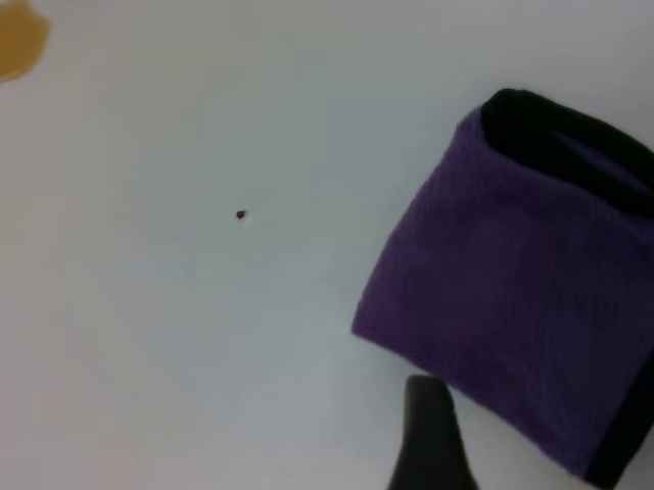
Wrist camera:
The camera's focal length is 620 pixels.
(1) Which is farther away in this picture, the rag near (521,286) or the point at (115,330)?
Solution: the point at (115,330)
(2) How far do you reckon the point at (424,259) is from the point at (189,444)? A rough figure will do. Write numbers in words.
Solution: twelve centimetres
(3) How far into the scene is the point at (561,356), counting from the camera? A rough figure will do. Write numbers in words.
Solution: twenty-two centimetres
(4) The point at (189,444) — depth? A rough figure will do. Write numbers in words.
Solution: twenty-six centimetres
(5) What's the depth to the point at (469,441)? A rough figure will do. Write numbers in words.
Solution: twenty-four centimetres
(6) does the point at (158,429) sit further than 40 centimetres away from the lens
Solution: no
